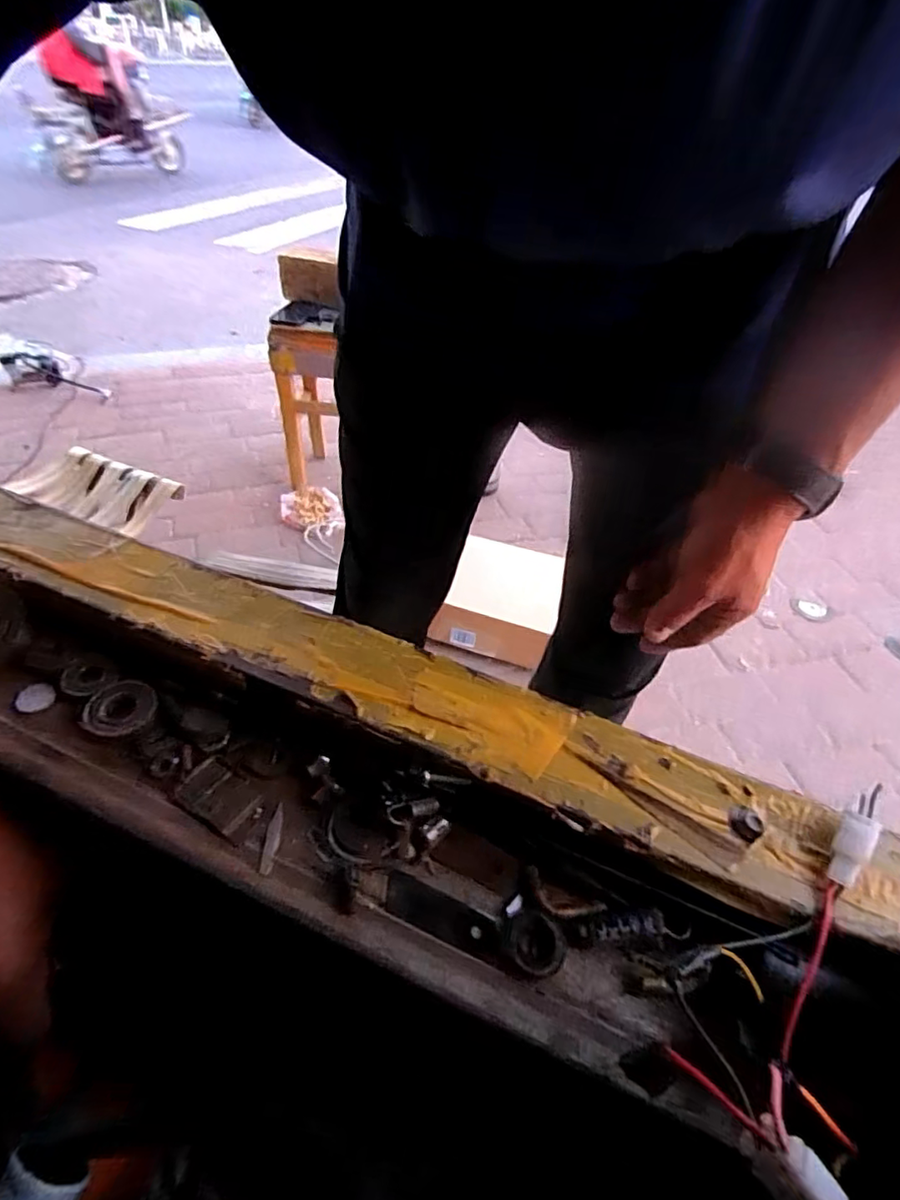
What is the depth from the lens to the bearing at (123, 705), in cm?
30.0
